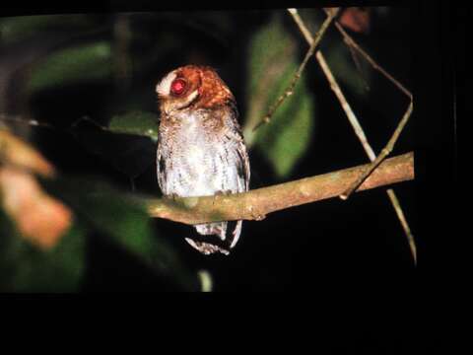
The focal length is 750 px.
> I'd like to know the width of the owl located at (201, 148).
Approximately 9cm
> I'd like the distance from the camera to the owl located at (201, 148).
Approximately 77cm
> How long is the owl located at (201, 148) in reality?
Approximately 20cm
